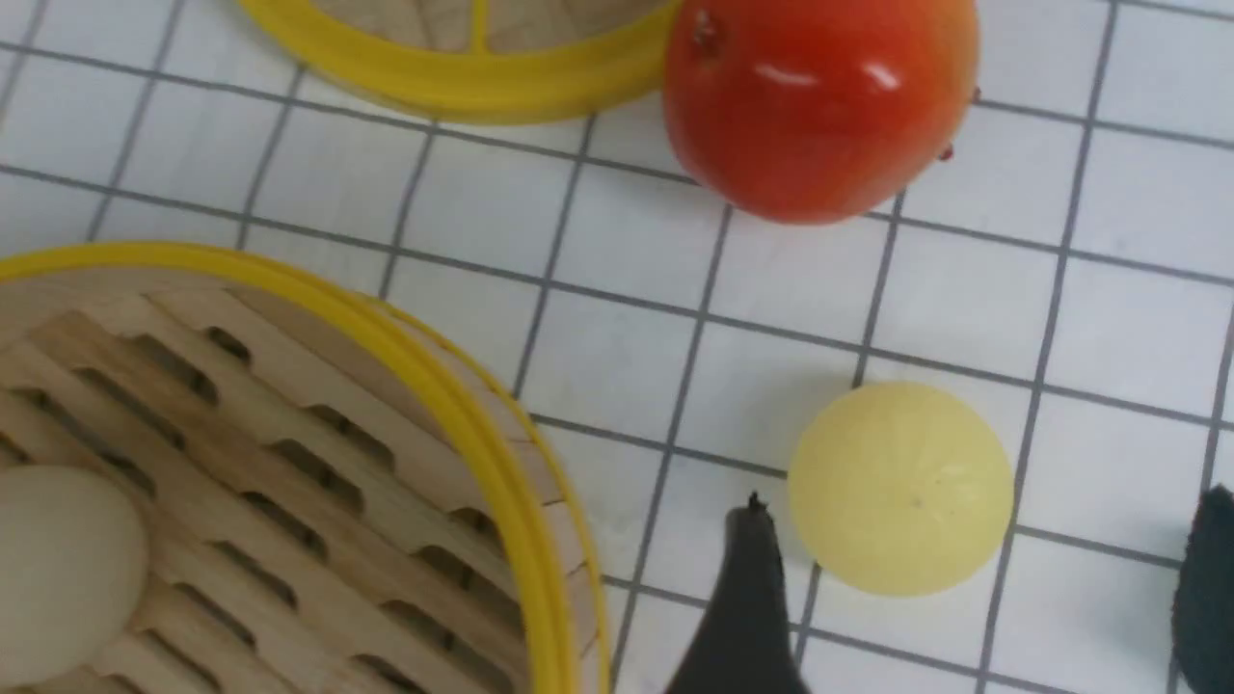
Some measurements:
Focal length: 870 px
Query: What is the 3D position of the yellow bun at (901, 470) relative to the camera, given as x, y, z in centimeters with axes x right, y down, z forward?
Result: 6.5, 2.6, 21.2
